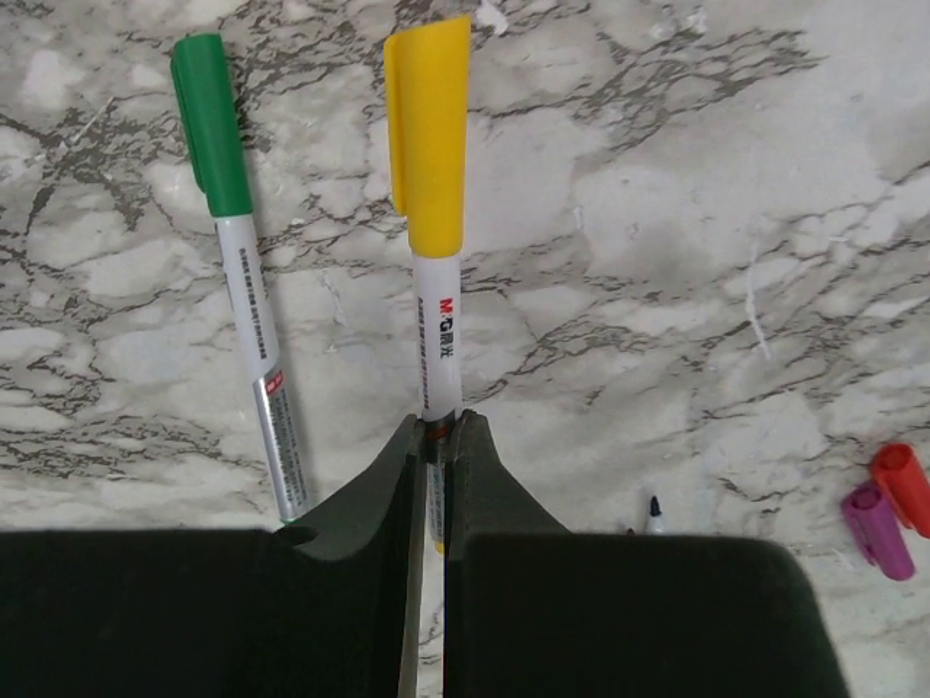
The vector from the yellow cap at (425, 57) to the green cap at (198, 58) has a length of 76 mm.
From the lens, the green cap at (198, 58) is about 133 mm away.
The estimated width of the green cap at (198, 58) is 13 mm.
